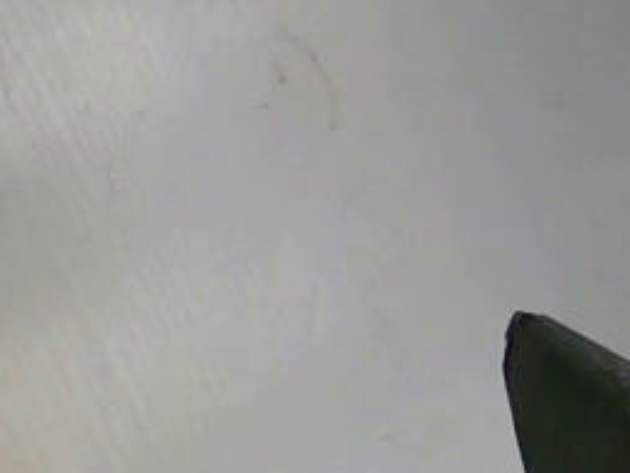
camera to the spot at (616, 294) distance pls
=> 47.7cm.
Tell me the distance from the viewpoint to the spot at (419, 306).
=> 42.1cm.
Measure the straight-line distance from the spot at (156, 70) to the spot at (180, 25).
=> 1.9cm.
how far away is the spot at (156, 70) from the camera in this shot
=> 34.9cm.
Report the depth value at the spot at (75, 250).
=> 34.3cm.
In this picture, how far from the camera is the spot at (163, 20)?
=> 34.7cm.
